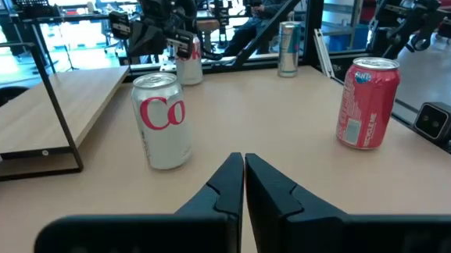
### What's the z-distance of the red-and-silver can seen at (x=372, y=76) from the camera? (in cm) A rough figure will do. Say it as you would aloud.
thirty-three centimetres

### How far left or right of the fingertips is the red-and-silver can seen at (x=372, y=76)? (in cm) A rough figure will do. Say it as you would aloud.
nineteen centimetres to the right

